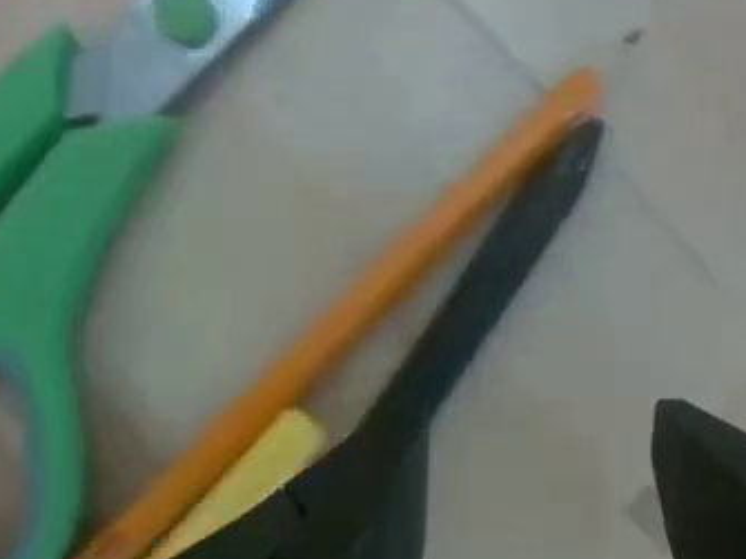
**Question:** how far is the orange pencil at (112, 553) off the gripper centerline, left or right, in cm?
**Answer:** Roughly 7.0 centimetres to the left for the orange pencil at (112, 553).

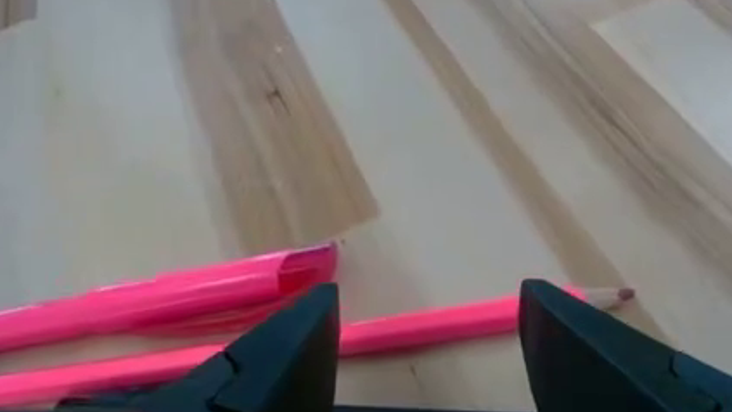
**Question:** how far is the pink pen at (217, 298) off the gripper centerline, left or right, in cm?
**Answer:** Roughly 4.9 centimetres to the left for the pink pen at (217, 298).

